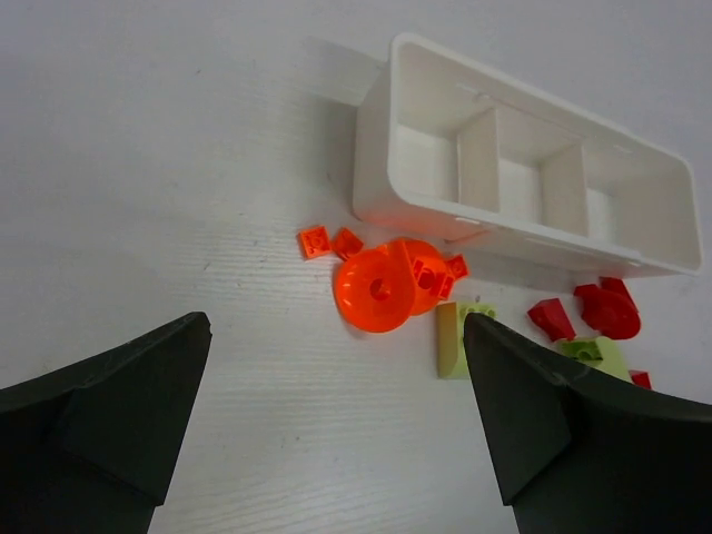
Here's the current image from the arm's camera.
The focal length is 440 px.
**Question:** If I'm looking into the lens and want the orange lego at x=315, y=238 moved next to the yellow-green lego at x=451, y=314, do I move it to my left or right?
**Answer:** left

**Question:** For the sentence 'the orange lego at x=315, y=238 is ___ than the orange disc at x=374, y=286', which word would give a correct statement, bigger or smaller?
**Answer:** smaller

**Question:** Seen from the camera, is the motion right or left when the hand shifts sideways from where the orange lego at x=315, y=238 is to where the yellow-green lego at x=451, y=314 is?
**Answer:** right

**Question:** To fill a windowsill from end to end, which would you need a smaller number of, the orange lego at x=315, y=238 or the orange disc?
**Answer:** the orange disc

